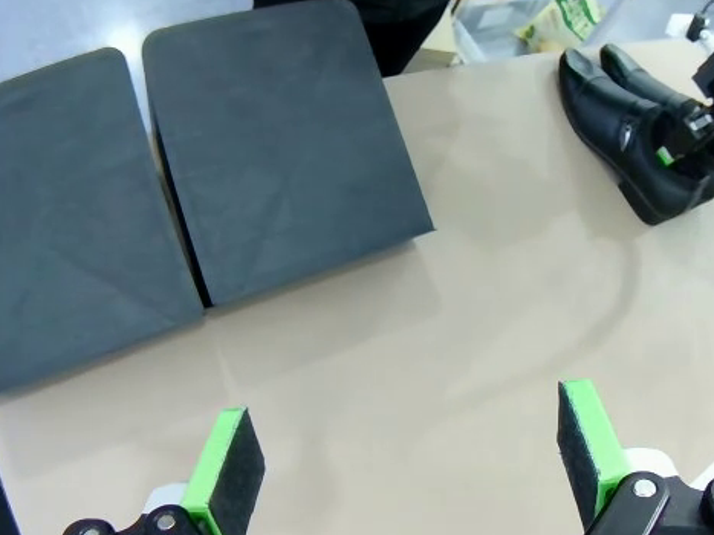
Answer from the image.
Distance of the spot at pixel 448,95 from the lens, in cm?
I'd say 64.8 cm.
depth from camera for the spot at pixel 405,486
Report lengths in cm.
The camera is 48.3 cm from the spot at pixel 405,486.
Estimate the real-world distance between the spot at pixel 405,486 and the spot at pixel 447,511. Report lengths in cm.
~4.7 cm
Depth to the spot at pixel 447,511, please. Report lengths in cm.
I'd say 48.2 cm.
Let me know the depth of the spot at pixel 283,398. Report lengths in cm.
The depth is 48.9 cm.
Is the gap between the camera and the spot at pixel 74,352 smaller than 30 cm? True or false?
false
